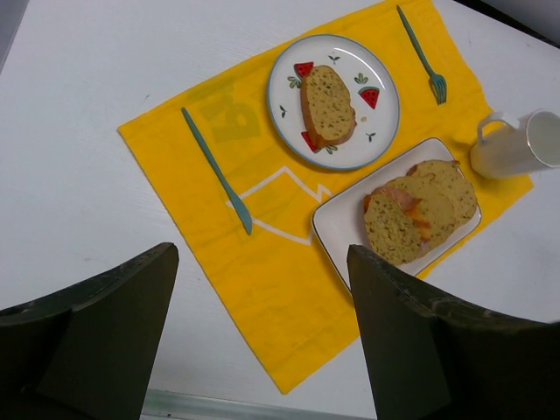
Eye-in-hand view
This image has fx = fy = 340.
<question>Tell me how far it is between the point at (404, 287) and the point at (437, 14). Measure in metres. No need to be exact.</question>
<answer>Close to 0.66 metres.</answer>
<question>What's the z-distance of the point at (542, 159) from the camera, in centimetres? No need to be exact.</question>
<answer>I'd estimate 47 centimetres.</answer>
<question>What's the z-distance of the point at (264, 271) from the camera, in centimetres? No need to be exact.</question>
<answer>46 centimetres.</answer>
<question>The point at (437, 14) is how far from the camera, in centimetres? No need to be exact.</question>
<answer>The point at (437, 14) sits about 59 centimetres away.</answer>
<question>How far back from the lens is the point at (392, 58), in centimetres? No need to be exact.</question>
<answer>Approximately 55 centimetres.</answer>
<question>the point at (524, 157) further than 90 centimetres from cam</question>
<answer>nope</answer>
